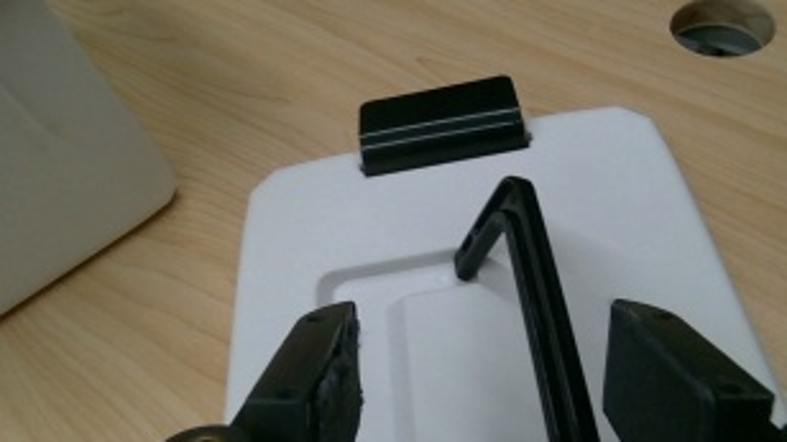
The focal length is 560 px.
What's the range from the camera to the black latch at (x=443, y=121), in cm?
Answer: Roughly 22.1 cm
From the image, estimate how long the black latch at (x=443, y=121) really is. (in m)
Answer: Roughly 0.064 m
